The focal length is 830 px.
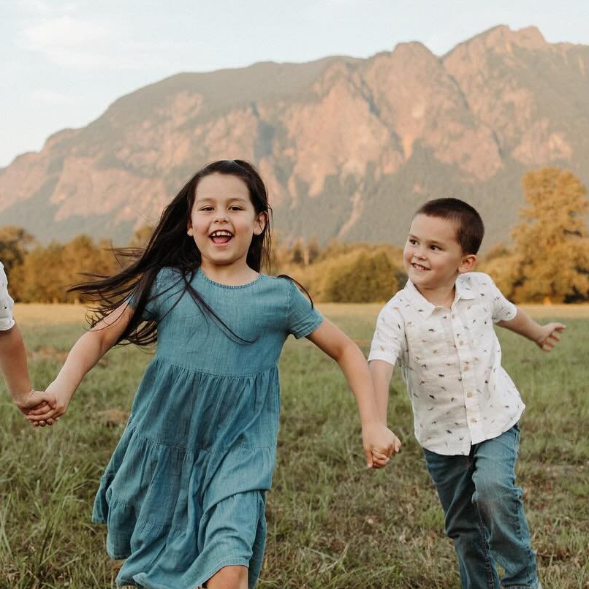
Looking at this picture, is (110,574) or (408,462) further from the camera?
(408,462)

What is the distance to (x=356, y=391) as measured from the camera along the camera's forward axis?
3045 mm

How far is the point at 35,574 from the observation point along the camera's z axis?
3.60m

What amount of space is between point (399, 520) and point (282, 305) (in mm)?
2314

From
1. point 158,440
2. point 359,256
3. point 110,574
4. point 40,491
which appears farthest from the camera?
point 359,256

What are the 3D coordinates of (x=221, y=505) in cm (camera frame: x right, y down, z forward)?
(-25, 73, 284)

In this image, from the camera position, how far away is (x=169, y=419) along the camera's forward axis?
2992mm

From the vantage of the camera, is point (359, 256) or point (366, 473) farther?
point (359, 256)

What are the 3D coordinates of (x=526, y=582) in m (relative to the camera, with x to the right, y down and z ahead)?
(0.94, 1.18, 3.47)

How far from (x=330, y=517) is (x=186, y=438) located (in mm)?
2032

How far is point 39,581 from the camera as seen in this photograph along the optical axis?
3562 mm

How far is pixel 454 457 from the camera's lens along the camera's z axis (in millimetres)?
3602

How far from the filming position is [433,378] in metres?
3.56

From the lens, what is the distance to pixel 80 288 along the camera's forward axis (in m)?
3.23

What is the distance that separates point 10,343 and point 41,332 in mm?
12563

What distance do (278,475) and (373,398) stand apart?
8.22 feet

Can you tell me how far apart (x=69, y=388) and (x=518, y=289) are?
62473 millimetres

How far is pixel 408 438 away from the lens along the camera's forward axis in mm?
6989

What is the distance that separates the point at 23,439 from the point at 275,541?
191cm

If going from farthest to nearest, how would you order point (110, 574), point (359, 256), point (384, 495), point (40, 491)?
point (359, 256), point (384, 495), point (40, 491), point (110, 574)

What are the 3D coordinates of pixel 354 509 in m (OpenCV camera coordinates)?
(0.36, 1.29, 5.00)

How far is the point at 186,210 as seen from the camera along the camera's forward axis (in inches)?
131

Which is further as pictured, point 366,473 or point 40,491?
point 366,473
